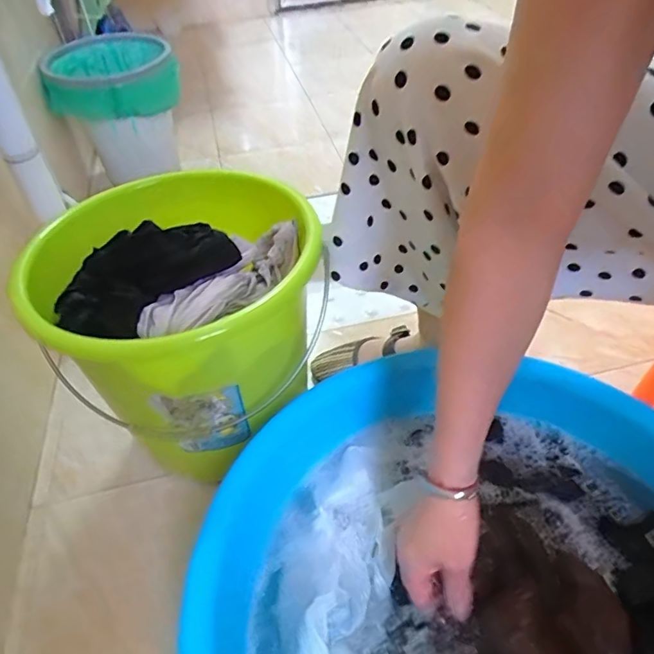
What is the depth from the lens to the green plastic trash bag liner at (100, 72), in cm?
109.3
